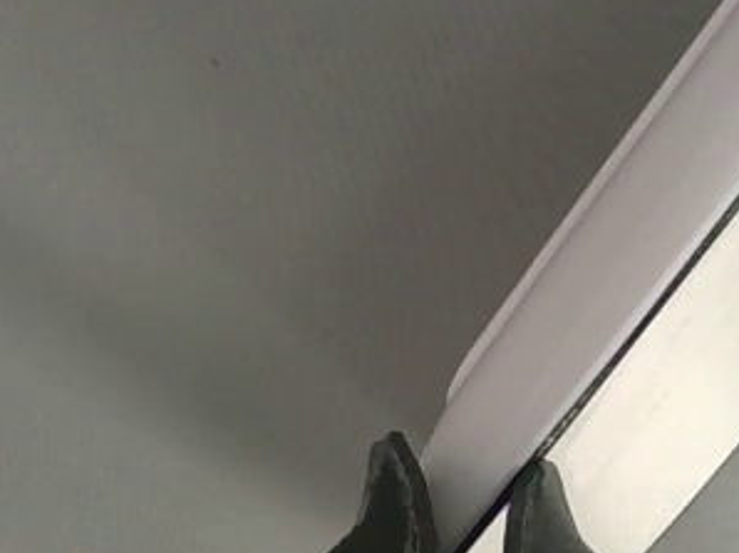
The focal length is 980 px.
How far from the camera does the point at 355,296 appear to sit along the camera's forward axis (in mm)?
249

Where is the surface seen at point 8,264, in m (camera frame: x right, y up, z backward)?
(-0.085, 0.002, -0.242)

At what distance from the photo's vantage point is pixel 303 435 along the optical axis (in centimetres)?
25.3

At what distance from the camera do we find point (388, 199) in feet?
0.805

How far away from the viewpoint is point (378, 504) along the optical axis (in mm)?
113

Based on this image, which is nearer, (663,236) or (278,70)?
(663,236)

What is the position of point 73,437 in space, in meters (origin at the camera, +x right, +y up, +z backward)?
(-0.073, -0.041, -0.250)

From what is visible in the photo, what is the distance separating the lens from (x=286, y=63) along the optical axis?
23.9 centimetres

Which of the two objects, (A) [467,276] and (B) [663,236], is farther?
(A) [467,276]

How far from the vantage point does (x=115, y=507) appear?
9.97 inches

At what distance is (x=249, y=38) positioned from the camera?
0.779 feet

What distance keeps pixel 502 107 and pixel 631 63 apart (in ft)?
0.114

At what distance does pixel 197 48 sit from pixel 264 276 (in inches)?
2.19

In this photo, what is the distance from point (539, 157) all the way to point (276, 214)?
6.7 centimetres

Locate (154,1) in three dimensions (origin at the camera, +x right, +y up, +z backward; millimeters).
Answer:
(-48, 63, -235)

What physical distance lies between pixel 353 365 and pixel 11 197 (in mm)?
90

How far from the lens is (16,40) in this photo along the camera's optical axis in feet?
0.770

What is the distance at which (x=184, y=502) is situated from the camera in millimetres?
254

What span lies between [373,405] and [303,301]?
33 millimetres

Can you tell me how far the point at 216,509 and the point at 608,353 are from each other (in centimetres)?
15.1

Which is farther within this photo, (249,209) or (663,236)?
(249,209)
